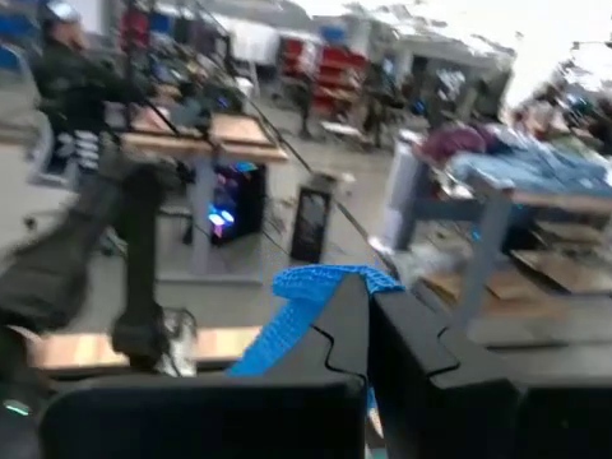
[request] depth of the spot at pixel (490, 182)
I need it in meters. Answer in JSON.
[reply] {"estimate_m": 1.40}
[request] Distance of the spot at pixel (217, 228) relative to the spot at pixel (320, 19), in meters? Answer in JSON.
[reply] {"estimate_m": 3.49}
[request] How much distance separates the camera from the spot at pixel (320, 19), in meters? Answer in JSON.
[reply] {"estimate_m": 5.04}
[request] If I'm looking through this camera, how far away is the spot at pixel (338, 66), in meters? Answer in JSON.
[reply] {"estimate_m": 5.25}
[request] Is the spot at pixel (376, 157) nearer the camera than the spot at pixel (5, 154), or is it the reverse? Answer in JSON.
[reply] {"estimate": "spot at pixel (5, 154)"}
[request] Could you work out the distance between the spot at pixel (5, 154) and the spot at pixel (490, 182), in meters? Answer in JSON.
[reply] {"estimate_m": 4.19}
